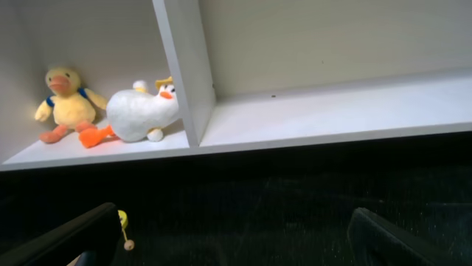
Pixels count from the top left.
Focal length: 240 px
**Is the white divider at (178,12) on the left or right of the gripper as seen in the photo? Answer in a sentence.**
To line up with the white divider at (178,12), the gripper must shift left.

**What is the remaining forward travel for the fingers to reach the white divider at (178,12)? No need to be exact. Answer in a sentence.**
Only counting the approach direction, the white divider at (178,12) is forward of the fingertip plane by 0.25 metres.

